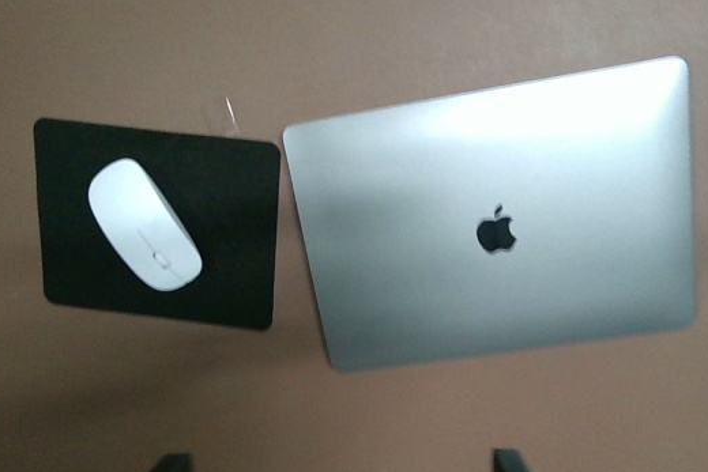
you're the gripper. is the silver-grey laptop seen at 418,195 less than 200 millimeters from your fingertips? nope
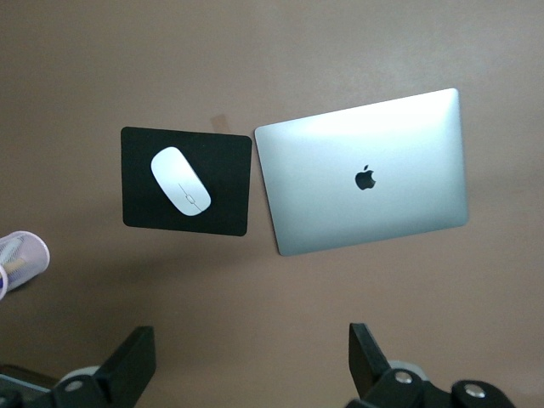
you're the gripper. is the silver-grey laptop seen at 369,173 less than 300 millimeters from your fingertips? nope
